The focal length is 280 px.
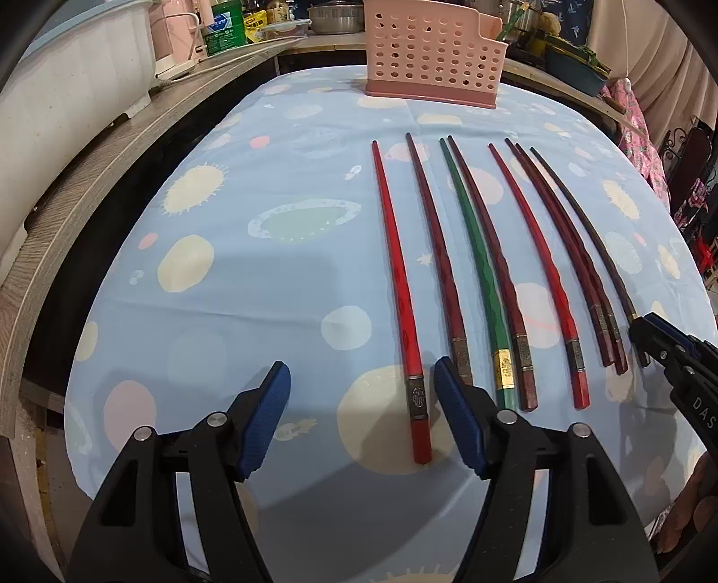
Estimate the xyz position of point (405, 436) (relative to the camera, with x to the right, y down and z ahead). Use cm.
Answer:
(2.0, 6.4, 10.9)

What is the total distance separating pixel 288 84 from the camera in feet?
1.146

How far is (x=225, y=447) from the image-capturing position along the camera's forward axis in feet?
0.211

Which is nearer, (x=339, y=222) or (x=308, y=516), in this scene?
(x=308, y=516)

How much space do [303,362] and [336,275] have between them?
51 mm

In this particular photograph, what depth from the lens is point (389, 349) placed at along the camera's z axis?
130 millimetres

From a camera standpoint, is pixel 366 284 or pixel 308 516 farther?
pixel 366 284

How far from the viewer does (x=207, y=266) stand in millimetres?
159

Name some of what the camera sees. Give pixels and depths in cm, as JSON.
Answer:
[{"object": "blue planet-print tablecloth", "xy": [251, 287], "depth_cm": 15.0}]

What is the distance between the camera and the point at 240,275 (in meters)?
0.155

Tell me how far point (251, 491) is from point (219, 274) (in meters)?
0.125

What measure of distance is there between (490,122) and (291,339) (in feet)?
1.051

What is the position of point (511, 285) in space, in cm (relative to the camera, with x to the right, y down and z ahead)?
(8.8, -0.3, 14.3)

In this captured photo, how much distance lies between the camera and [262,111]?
0.286 meters

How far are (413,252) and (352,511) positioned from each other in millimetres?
141

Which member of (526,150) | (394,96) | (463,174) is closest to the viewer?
(463,174)

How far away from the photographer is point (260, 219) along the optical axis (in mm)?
178

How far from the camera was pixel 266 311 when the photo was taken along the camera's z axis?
0.142 metres
